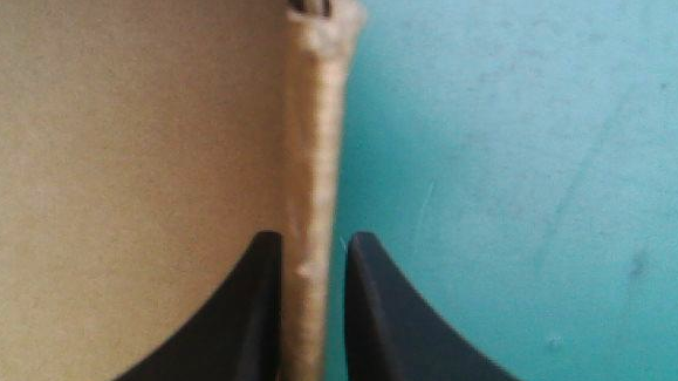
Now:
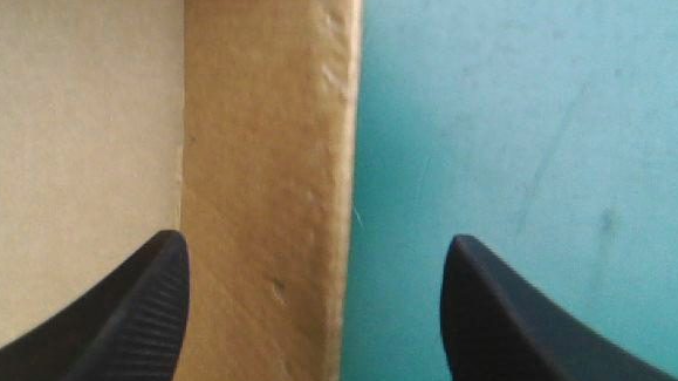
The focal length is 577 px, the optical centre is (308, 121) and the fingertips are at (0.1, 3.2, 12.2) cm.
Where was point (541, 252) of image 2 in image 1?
[560, 300]
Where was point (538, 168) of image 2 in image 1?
[561, 199]
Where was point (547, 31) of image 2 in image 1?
[583, 31]
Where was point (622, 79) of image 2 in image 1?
[668, 94]
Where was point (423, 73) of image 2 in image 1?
[431, 80]
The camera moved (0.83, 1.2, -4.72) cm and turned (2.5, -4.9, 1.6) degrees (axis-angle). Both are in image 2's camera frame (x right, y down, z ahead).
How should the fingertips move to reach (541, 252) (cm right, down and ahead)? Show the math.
Match in image 1: (560, 300)
Lens distortion: small
With the camera's turn undone = (560, 300) rotated by (-2.5, 4.9, -1.6) degrees = (631, 328)
Shift in x = 631 - 541 = 90 px
Pixels from centre = 631 - 308 = 323 px
Depth = (focal length * move right - pixels from centre * move ahead) / shift = (577 * 0.83 - 323 * (-4.72)) / 90 = (478.91 - (-1524.56)) / 90 = 2003.47 / 90 = 22.3 cm
Right of the camera = (x - centre x) * depth / focal length = (541 - 308) * 22.3 / 577 = 9.0 cm
Down from the camera = (y - centre y) * depth / focal length = (252 - 121) * 22.3 / 577 = 5.1 cm
Offset = (right, down, depth) - fingertips = (9.0, 5.1, 22.3) - (0.1, 3.2, 12.2) = (8.9, 1.9, 10.1) cm
Between the fingers? no
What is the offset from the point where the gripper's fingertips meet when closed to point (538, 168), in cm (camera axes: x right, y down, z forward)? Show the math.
Match in image 1: (561, 199)
Lens distortion: small
With the camera's turn undone = (561, 199) rotated by (-2.5, 4.9, -1.6) degrees = (627, 221)
Shift in x = 627 - 538 = 89 px
Pixels from centre = 627 - 308 = 319 px
Depth = (focal length * move right - pixels from centre * move ahead) / shift = (577 * 0.83 - 319 * (-4.72)) / 89 = (478.91 - (-1505.68)) / 89 = 1984.59 / 89 = 22.3 cm
Right of the camera = (x - centre x) * depth / focal length = (538 - 308) * 22.3 / 577 = 8.9 cm
Down from the camera = (y - centre y) * depth / focal length = (168 - 121) * 22.3 / 577 = 1.8 cm
Offset = (right, down, depth) - fingertips = (8.9, 1.8, 22.3) - (0.1, 3.2, 12.2) = (8.8, -1.4, 10.1) cm
Between the fingers? no
